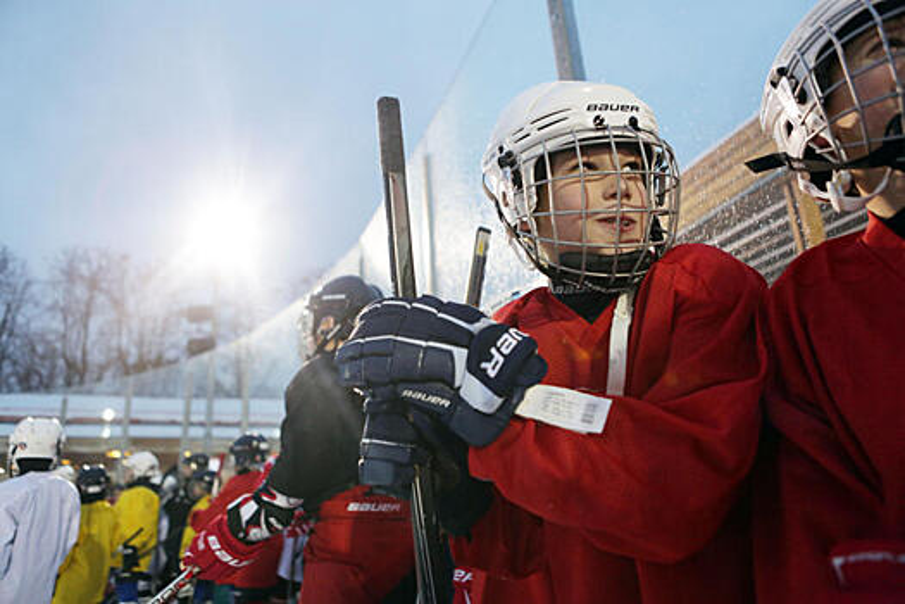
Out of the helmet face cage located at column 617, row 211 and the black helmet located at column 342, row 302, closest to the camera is the helmet face cage.
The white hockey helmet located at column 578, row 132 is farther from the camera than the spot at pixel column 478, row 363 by 7.9 inches.
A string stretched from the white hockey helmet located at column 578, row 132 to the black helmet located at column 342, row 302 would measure 43.6 inches.
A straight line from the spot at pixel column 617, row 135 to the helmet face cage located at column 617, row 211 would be 5.3 inches long.
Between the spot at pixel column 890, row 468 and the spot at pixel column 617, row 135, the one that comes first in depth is the spot at pixel column 890, row 468.
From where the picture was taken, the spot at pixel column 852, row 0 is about 27.9 inches away.
